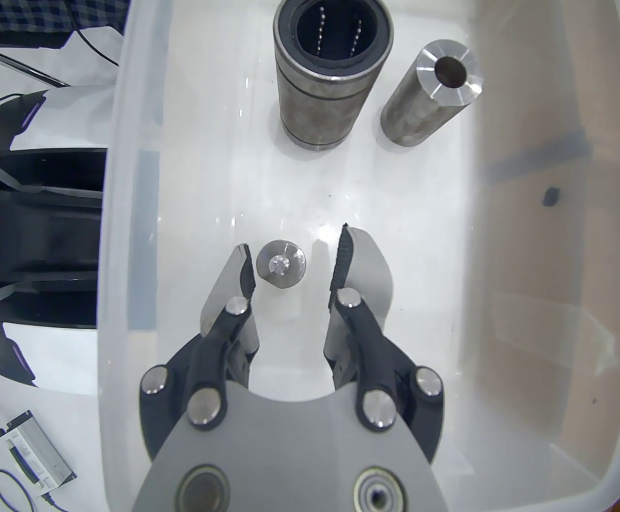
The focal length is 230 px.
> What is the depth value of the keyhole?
No keyhole in view, so I can't say.
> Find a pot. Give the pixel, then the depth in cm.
I can't tell, because I don't see any pot.
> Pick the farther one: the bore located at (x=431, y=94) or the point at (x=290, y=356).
The point at (x=290, y=356).
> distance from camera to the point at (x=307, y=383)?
16.7 cm.
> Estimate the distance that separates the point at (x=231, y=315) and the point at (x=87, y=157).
50.6 cm.
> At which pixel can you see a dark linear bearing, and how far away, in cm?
(x=331, y=72), 9.2 cm
